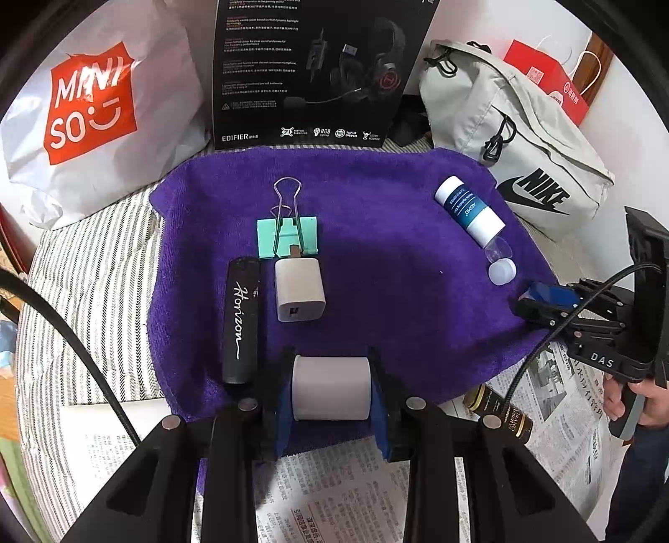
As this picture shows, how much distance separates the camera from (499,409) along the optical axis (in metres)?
0.144

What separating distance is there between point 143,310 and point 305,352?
11.6 centimetres

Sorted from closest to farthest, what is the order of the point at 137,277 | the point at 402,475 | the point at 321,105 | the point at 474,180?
1. the point at 402,475
2. the point at 137,277
3. the point at 321,105
4. the point at 474,180

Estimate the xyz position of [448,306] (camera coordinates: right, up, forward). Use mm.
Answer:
(92, -13, 185)

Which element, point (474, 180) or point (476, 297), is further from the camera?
point (474, 180)

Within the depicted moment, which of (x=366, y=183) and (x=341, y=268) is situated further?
(x=366, y=183)

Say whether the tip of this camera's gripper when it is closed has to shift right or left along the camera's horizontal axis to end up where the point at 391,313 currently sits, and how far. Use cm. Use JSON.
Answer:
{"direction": "right", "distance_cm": 4.2}

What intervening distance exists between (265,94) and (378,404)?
0.272 meters

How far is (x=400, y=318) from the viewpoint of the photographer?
17.1cm

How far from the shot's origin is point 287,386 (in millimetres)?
89

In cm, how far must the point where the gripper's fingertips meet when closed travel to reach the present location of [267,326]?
4.4

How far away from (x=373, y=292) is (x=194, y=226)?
5.23 inches

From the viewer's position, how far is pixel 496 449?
0.160 feet

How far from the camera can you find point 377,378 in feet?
0.300

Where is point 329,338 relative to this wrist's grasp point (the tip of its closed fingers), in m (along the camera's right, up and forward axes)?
(0.000, 0.005, 0.024)

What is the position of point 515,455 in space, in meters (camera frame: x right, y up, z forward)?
(0.051, -0.045, 0.045)

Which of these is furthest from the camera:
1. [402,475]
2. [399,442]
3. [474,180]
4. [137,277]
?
[474,180]

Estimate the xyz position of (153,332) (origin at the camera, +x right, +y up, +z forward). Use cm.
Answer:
(-8.7, -2.1, 10.3)

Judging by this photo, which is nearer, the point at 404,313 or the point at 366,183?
the point at 404,313

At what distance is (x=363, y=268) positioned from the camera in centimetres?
18.5

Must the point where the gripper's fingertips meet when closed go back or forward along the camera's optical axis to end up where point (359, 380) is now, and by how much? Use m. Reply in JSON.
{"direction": "back", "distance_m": 0.035}

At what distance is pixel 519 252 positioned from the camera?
0.746 feet

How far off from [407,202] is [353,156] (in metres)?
0.071

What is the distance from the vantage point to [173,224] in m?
0.137

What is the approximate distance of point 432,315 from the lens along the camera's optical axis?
0.583ft

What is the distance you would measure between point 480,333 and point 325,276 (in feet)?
0.429

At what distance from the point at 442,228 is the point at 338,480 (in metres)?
0.229
